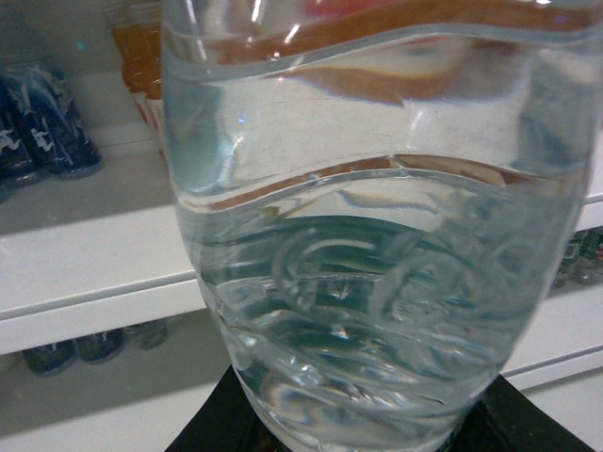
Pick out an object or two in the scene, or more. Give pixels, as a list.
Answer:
- clear ribbed water bottle (377, 245)

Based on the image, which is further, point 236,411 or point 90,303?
point 90,303

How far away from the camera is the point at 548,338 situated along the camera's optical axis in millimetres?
618

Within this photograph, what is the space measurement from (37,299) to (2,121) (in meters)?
0.303

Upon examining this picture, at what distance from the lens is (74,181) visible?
516 millimetres

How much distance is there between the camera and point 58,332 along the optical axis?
0.310 meters

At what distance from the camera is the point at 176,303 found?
32.5 cm

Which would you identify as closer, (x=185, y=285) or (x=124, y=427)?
(x=185, y=285)

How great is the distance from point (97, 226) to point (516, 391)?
438 millimetres

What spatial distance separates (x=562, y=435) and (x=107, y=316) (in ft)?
1.091

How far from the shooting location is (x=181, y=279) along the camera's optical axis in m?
0.325

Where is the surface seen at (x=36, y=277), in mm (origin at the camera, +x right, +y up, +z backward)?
(-245, -41, -337)

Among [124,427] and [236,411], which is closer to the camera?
[236,411]

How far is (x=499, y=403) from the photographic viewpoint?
2.63 inches

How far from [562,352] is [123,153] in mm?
758

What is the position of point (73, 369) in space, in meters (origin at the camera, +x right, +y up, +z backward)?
(-0.389, -0.228, -0.620)

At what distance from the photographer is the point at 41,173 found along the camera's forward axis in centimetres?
52.4

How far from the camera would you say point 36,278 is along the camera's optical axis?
337 mm
